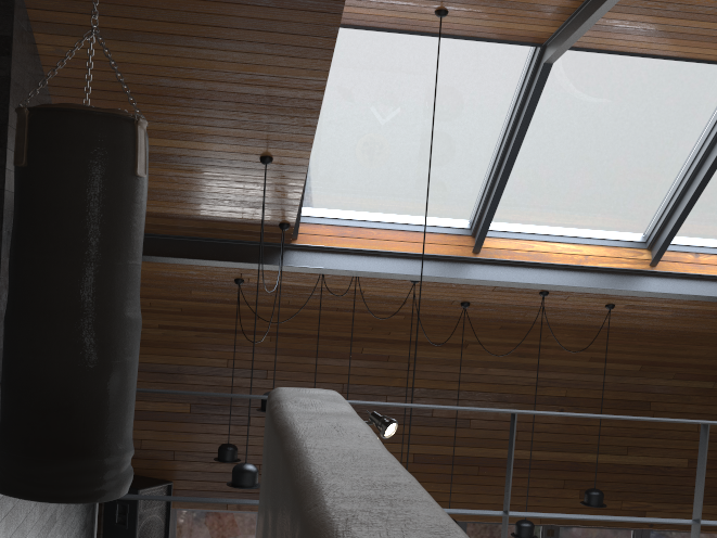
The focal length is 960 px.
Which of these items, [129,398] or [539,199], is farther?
[539,199]

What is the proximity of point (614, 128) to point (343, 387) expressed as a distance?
12.3ft

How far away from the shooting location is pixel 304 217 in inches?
265

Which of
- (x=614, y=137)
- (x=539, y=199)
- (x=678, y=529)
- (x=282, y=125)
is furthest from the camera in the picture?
(x=678, y=529)

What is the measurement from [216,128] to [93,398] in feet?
8.07

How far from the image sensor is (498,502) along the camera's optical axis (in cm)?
911

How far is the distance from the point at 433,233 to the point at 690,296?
75.3 inches

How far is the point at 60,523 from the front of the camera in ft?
19.7

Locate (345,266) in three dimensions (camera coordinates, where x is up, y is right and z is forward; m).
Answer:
(0.02, -0.09, 6.68)

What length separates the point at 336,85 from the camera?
5.94m

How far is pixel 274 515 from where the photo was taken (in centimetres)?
217

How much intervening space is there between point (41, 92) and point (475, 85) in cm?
262

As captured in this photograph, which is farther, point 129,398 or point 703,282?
point 703,282

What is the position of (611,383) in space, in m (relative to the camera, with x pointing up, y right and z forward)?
(-1.09, 2.40, 9.21)

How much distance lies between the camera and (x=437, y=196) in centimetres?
671

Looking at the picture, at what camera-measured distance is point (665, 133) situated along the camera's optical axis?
6349 millimetres

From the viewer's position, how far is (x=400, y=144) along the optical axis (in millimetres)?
6330

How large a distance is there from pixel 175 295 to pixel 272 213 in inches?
71.5

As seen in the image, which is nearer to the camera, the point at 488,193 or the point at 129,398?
the point at 129,398

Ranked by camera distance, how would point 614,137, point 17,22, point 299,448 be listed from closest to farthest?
1. point 299,448
2. point 17,22
3. point 614,137

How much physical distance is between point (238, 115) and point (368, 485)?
3649 millimetres

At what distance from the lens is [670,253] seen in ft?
23.3

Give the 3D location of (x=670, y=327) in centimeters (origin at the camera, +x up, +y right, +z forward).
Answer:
(-49, 262, 817)
